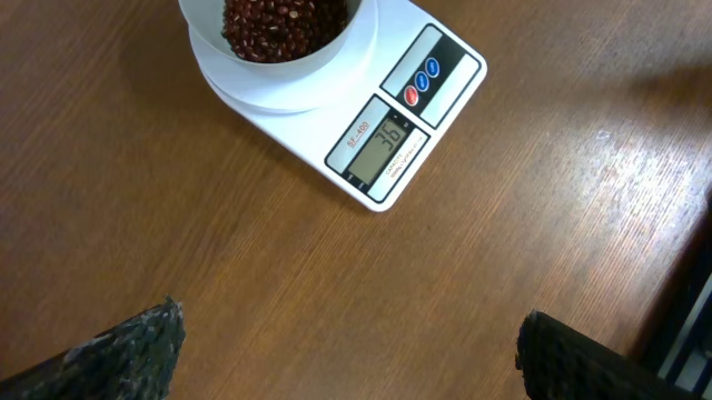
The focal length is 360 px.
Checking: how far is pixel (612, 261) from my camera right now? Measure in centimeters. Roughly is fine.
29 centimeters
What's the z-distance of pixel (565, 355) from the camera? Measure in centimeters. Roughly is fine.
8 centimeters
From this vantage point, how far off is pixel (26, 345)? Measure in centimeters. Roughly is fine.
28 centimeters
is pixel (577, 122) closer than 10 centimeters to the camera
no
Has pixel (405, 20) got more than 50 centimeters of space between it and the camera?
no
